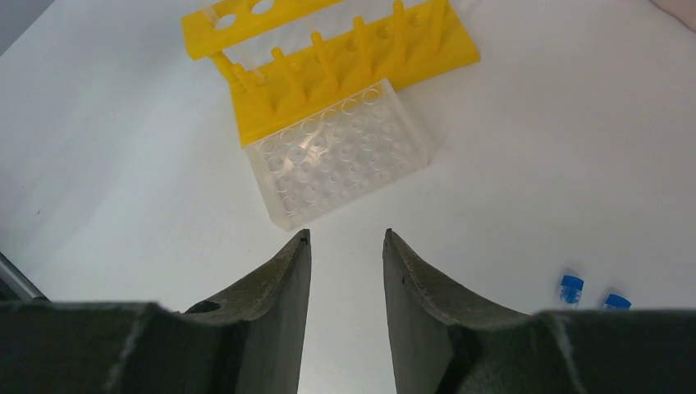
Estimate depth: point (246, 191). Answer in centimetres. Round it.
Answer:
32
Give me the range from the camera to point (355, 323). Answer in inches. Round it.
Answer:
10
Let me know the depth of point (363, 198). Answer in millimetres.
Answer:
299
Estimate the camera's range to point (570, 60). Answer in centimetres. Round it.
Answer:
31
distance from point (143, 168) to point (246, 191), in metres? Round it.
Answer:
0.12
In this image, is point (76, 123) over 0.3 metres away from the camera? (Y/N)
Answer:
Y
